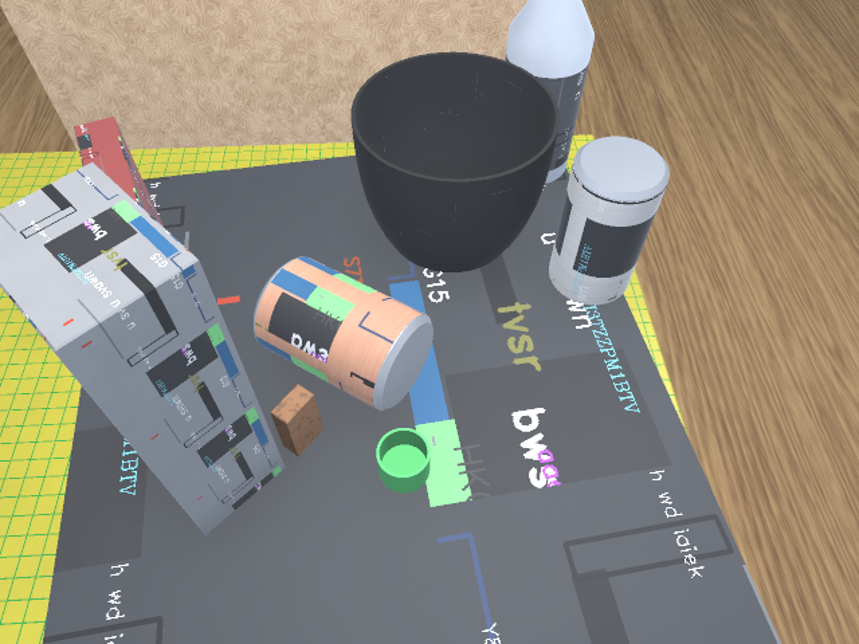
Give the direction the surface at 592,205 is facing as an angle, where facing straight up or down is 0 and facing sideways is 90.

90°

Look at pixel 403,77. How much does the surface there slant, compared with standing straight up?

1°

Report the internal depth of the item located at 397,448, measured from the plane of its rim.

2.2 centimeters

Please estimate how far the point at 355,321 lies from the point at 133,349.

17.3 centimeters

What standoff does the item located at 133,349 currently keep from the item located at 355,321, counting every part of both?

4.1 centimeters

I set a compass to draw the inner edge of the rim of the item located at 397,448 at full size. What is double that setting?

3.1 centimeters

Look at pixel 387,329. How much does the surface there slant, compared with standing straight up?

86°

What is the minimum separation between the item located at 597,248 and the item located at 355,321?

12.0 centimeters

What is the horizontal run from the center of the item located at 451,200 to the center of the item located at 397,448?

23.4 centimeters

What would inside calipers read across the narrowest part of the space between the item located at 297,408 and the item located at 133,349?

0.9 centimeters

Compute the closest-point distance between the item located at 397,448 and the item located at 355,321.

1.8 centimeters

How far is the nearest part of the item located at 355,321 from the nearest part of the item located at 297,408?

2.0 centimeters

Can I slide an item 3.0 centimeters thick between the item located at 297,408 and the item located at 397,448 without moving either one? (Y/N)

Y

